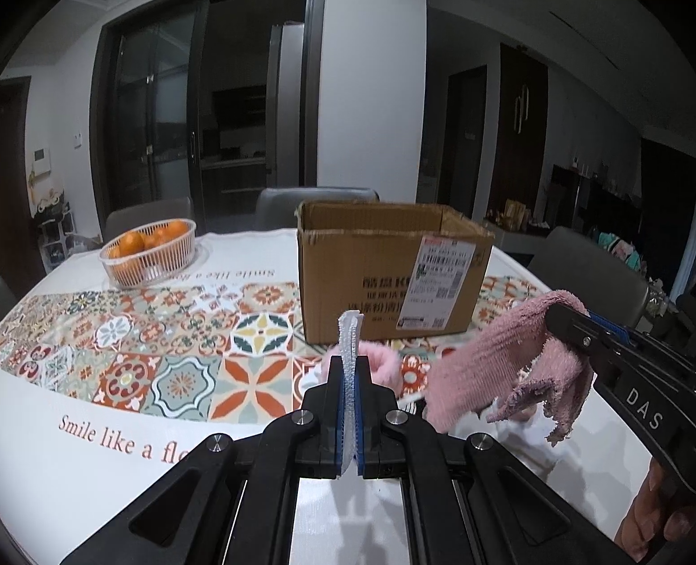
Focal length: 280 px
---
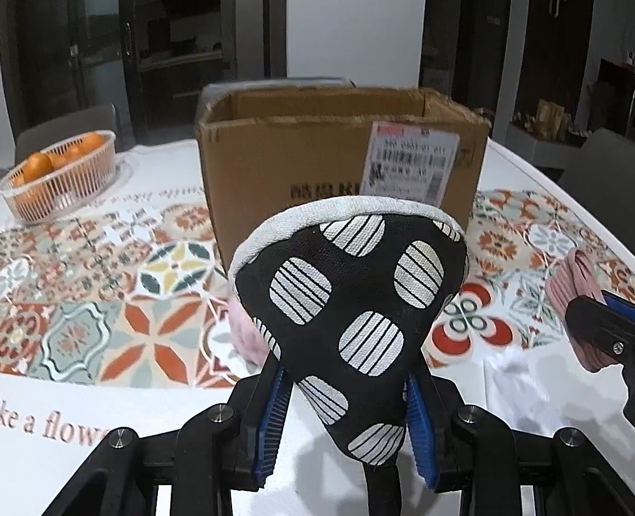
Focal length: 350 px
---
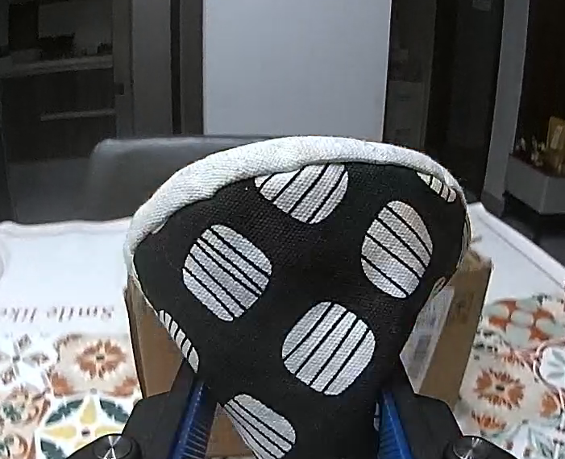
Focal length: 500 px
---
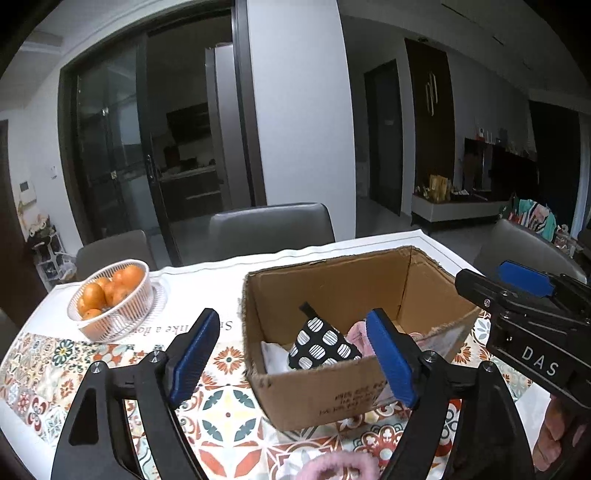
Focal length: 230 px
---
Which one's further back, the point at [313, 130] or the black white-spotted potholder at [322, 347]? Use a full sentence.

Of the point at [313, 130] and the black white-spotted potholder at [322, 347], the camera is farther from the point at [313, 130].

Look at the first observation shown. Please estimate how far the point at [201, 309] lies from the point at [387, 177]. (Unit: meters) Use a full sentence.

Measured point to point, the point at [201, 309] and the point at [387, 177] are 1.337 m apart.

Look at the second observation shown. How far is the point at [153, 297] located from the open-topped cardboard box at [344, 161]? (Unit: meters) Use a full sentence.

The segment joining the point at [153, 297] and the open-topped cardboard box at [344, 161] has a length of 0.217 m.

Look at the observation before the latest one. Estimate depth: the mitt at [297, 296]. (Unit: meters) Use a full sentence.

The mitt at [297, 296] lies at roughly 0.091 m from the camera.

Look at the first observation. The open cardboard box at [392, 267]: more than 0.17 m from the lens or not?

Yes.

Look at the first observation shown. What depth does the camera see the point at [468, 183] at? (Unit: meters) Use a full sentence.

The camera sees the point at [468, 183] at a depth of 2.782 m.

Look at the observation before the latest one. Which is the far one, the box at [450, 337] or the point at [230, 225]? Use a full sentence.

Of the box at [450, 337] and the point at [230, 225], the more remote from the camera is the box at [450, 337].

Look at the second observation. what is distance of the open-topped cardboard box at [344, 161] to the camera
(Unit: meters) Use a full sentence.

The photo places the open-topped cardboard box at [344, 161] at a depth of 0.253 m.

